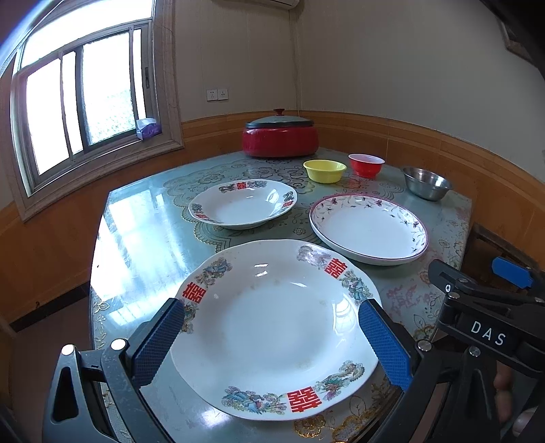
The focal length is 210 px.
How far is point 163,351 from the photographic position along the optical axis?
0.08 meters

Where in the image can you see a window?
(85, 102)

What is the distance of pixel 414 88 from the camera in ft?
2.78

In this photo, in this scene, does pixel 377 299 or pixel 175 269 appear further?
pixel 175 269

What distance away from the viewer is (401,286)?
0.23 metres

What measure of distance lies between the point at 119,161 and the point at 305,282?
55.78 inches

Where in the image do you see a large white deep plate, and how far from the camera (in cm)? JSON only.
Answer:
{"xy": [276, 327], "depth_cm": 19.2}

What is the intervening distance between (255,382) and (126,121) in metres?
1.62

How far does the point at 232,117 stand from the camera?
1.38m

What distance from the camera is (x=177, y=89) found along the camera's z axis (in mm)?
1047

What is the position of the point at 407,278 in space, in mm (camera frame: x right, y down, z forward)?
(187, 55, 240)

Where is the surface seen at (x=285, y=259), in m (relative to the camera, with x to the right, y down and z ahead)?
(0.017, 0.025, 0.247)

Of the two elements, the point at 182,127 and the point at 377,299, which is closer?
the point at 377,299

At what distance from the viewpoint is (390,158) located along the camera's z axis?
1.24 meters

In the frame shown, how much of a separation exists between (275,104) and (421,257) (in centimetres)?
172.7

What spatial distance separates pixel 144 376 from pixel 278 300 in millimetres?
170

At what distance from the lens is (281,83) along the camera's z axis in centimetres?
144.9

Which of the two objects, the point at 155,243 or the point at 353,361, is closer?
the point at 353,361

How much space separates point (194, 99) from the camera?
115.0 cm
